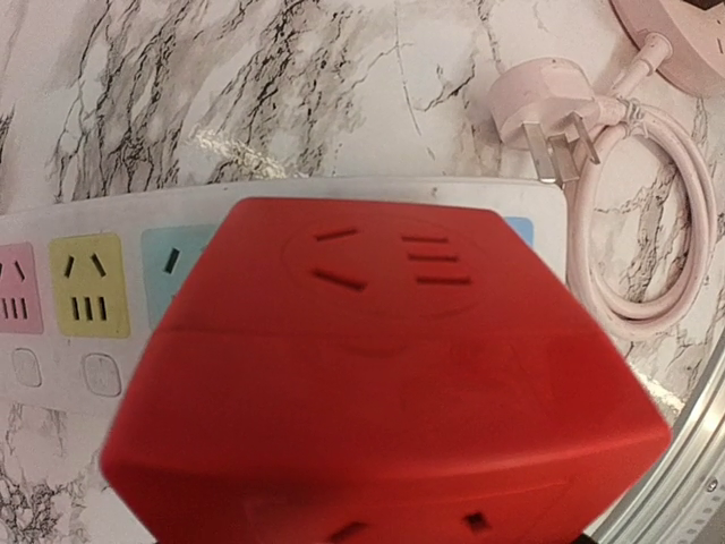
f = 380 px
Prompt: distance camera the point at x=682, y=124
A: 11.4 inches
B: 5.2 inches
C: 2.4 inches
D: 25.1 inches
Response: B

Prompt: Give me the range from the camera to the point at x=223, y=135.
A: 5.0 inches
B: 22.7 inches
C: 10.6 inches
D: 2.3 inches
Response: A

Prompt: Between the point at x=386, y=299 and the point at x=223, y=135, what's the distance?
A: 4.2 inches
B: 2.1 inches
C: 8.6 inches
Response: A

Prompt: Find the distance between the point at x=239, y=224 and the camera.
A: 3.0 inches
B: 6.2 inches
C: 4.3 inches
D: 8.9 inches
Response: A

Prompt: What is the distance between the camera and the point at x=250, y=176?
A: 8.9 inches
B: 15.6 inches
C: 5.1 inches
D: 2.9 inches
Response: C

